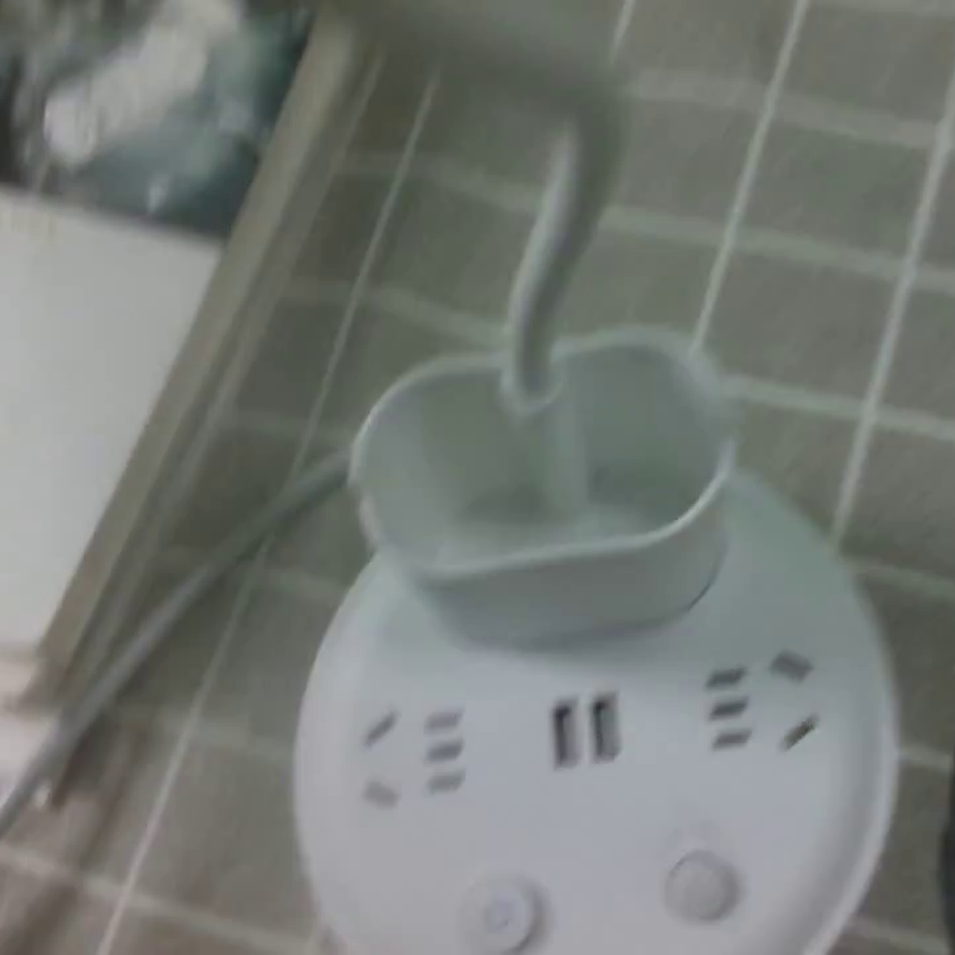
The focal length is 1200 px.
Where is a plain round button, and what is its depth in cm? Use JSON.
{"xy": [503, 906], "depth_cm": 25.1}
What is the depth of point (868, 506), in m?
0.30
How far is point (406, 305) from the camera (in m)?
0.33
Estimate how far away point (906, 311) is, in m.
0.32
